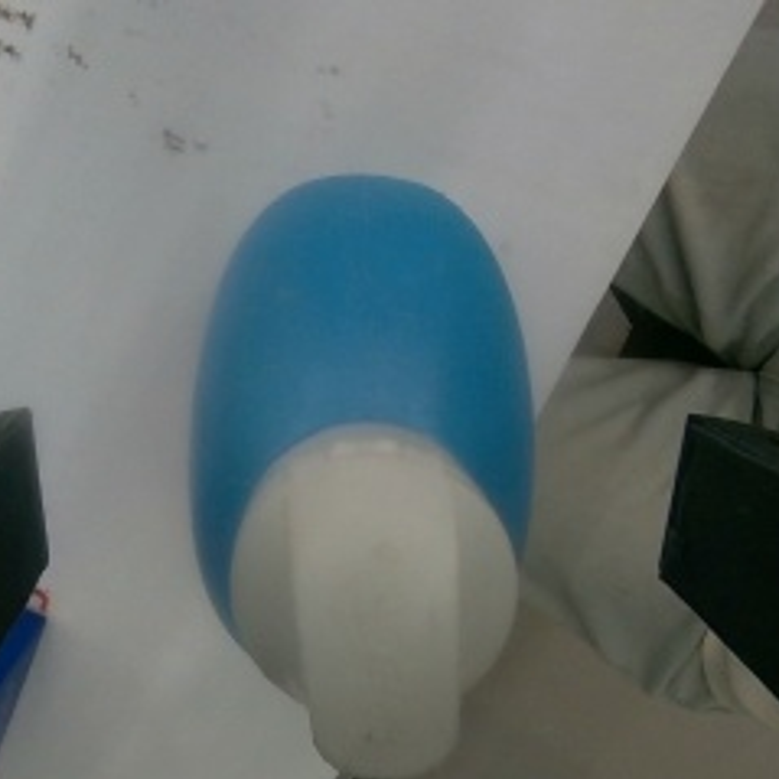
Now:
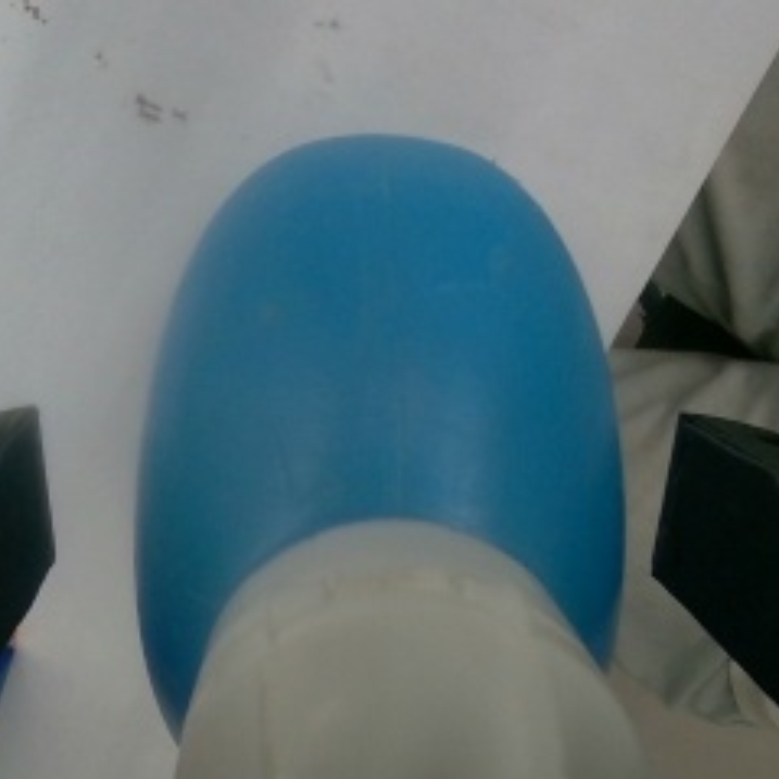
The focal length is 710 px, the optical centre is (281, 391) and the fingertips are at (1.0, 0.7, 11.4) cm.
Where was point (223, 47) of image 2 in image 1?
[239, 89]
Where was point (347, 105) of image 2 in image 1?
[345, 139]
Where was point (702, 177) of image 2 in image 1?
[651, 202]
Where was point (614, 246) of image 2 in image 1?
[576, 262]
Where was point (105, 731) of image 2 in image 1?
[129, 695]
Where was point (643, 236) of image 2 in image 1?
[602, 253]
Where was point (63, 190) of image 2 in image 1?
[98, 211]
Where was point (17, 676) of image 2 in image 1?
[48, 643]
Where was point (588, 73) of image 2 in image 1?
[551, 112]
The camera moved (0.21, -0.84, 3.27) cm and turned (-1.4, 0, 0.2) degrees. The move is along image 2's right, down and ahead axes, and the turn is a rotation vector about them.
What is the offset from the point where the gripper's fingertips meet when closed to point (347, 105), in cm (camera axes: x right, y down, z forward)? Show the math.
Match in image 1: (345, 139)
Lens distortion: small
Corrected for the turn = (345, 139) rotated by (1.4, 0, -0.2) degrees = (345, 119)
Shift in y = 119 − 105 = 14 px
Pixels from centre = 119 − 391 = -272 px
Depth = (focal length × move down − pixels from centre × move ahead) / shift = (710 × (-0.84) − (-272) × 3.27) / 14 = (-596.4 − (-889.44)) / 14 = 293.04 / 14 = 20.9 cm
Right of the camera = (x − centre x) × depth / focal length = (347 − 281) × 20.9 / 710 = 1.9 cm
Down from the camera = (y − centre y) × depth / focal length = (105 − 391) × 20.9 / 710 = -8.4 cm
Offset = (right, down, depth) − fingertips = (1.9, -8.4, 20.9) − (1.0, 0.7, 11.4) = (0.9, -9.1, 9.5) cm
Would the fingertips close on that exact spot? no
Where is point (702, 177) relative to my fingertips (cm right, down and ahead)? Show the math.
Match in image 1: (651, 202)
Lens distortion: small
Corrected for the turn = (651, 202) rotated by (1.4, 0, -0.2) degrees = (653, 182)
Shift in x = 653 − 702 = -49 px
Pixels from centre = 653 − 281 = 372 px
Depth = (focal length × move right − pixels from centre × move ahead) / shift = (710 × 0.21 − 372 × 3.27) / (-49) = (149.1 − 1216.44) / (-49) = -1067.34 / (-49) = 21.8 cm
Right of the camera ≈ 13.1 cm
Down from the camera ≈ -6.6 cm
Offset = (right, down, depth) − fingertips = (13.1, -6.6, 21.8) − (1.0, 0.7, 11.4) = (12.1, -7.3, 10.4) cm
Would the fingertips close on that exact spot? no
